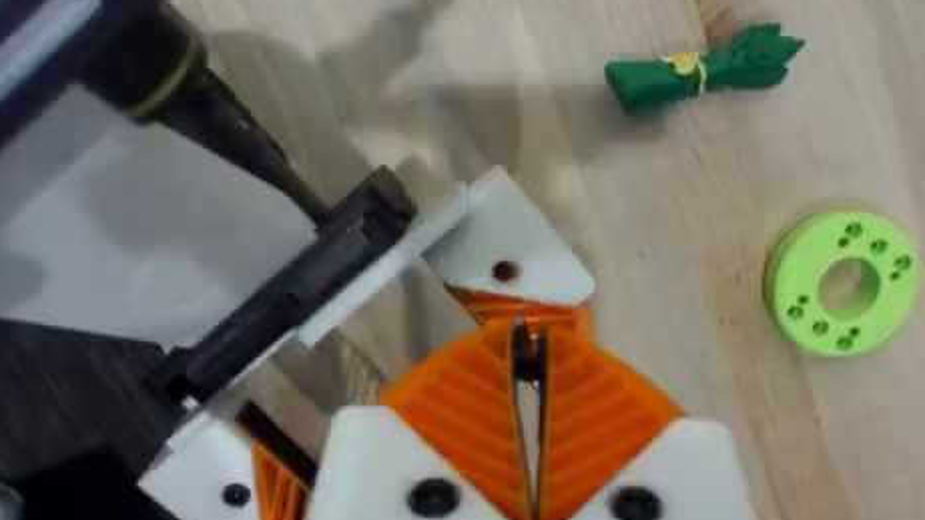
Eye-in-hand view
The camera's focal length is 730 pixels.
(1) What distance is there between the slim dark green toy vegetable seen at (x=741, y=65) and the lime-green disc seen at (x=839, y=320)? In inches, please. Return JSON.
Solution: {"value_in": 6.4}
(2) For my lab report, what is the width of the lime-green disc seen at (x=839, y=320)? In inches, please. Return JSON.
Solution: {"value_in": 3.4}
